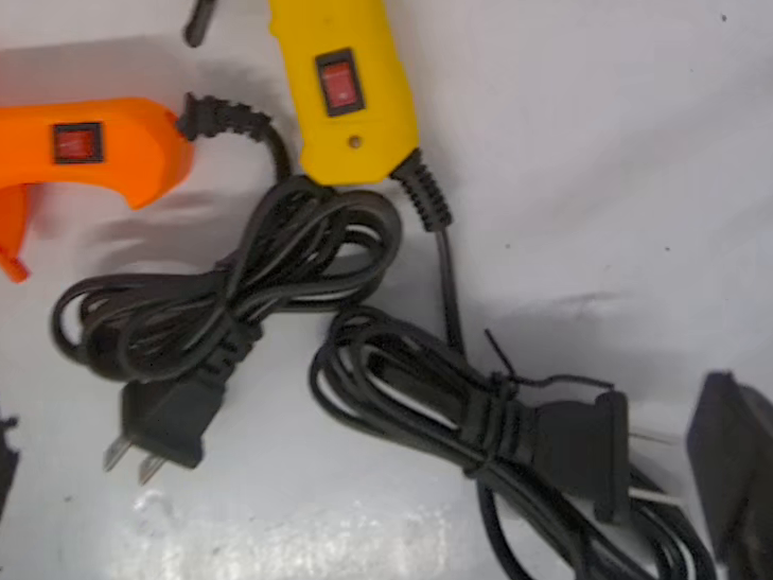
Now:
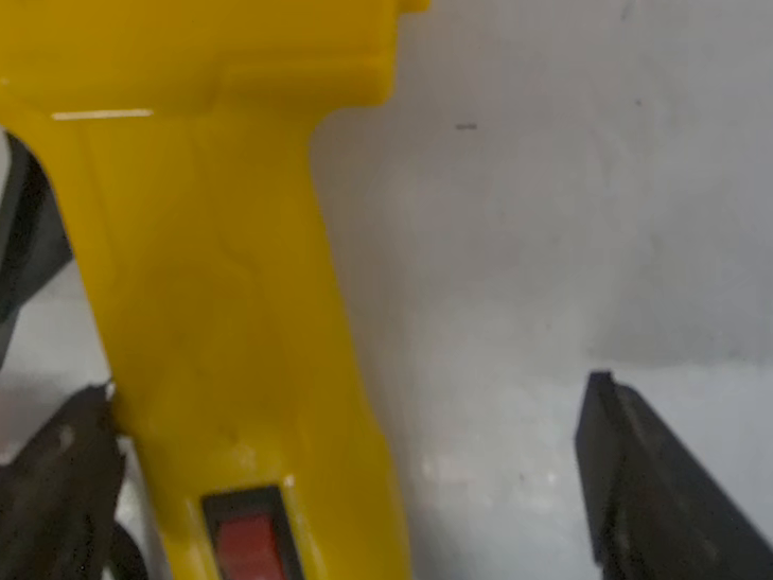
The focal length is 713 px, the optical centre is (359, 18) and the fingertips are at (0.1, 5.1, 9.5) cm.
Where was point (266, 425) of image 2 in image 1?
[346, 18]
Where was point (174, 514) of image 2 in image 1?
[300, 71]
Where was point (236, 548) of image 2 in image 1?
[331, 81]
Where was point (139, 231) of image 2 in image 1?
out of view
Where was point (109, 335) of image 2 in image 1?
out of view
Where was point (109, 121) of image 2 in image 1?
out of view
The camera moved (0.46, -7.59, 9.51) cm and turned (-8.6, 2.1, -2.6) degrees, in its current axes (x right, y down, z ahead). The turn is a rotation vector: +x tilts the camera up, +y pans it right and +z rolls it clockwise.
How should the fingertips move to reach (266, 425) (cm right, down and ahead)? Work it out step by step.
Match in image 1: (346, 18)
Lens distortion: small
Without the rotation = (346, 18) rotated by (8.6, -2.1, 2.6) degrees = (322, -91)
Parallax in y = -91 - 425 = -516 px
Pixels from centre = -91 - 18 = -109 px
Depth = (focal length * move down - pixels from centre * move ahead) / parallax = (713 * (-7.59) - (-109) * 9.51) / (-516) = (-5411.67 - (-1036.59)) / (-516) = -4375.08 / (-516) = 8.5 cm
Right of the camera: about -1.1 cm
Down from the camera: about 4.5 cm
From the fingertips = (right, down, depth) - fingertips = (-1.1, 4.5, 8.5) - (0.1, 5.1, 9.5) = (-1.2, -0.6, -1.0) cm
Between the fingers? yes
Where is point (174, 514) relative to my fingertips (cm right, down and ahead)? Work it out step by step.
Match in image 1: (300, 71)
Lens distortion: small
Without the rotation = (300, 71) rotated by (8.6, -2.1, 2.6) degrees = (274, -40)
Parallax in y = -40 - 514 = -554 px
Pixels from centre = -40 - 18 = -58 px
Depth = (focal length * move down - pixels from centre * move ahead) / parallax = (713 * (-7.59) - (-58) * 9.51) / (-554) = (-5411.67 - (-551.58)) / (-554) = -4860.09 / (-554) = 8.8 cm
Right of the camera: about -2.3 cm
Down from the camera: about 5.7 cm
From the fingertips = (right, down, depth) - fingertips = (-2.3, 5.7, 8.8) - (0.1, 5.1, 9.5) = (-2.4, 0.6, -0.7) cm
Between the fingers? maybe
